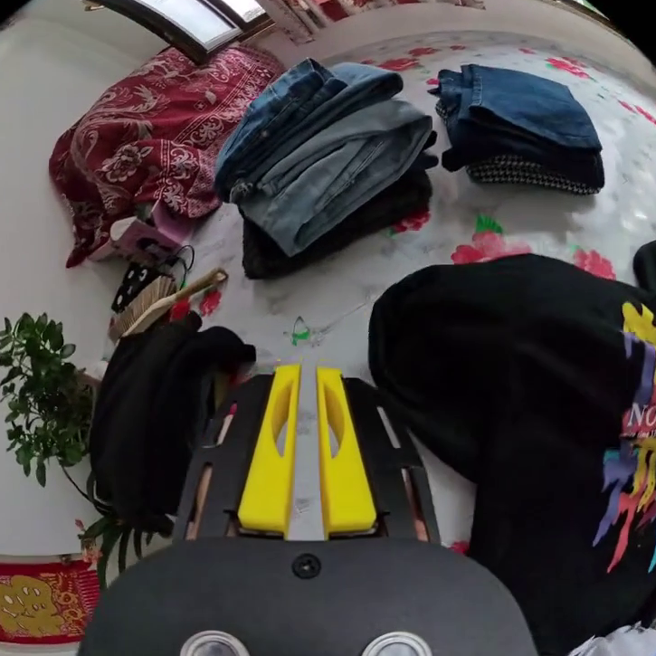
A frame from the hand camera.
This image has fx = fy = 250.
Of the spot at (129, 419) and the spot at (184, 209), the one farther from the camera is the spot at (184, 209).
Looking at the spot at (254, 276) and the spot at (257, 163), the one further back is the spot at (254, 276).
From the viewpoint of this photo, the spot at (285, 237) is 21.3 in away.
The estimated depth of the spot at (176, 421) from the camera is 18.1 in.
